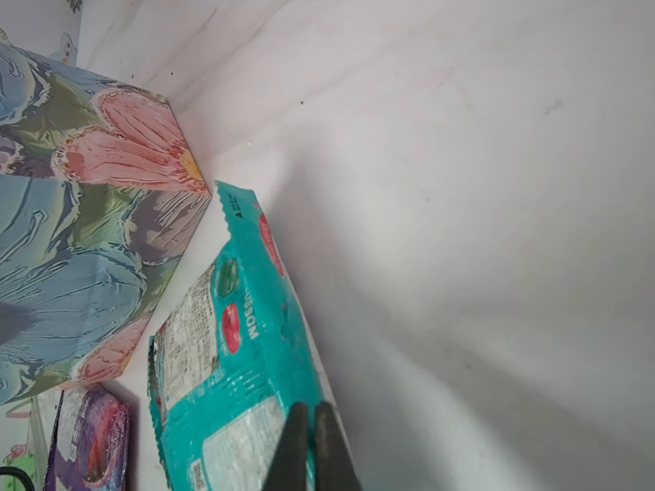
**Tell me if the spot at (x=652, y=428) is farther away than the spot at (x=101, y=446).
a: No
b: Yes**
a

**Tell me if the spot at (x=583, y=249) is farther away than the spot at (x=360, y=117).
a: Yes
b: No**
b

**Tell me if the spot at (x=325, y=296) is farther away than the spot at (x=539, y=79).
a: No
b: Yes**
b

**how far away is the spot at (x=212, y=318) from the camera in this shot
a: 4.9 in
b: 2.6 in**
a

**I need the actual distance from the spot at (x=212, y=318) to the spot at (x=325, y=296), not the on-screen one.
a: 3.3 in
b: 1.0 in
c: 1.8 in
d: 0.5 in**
c

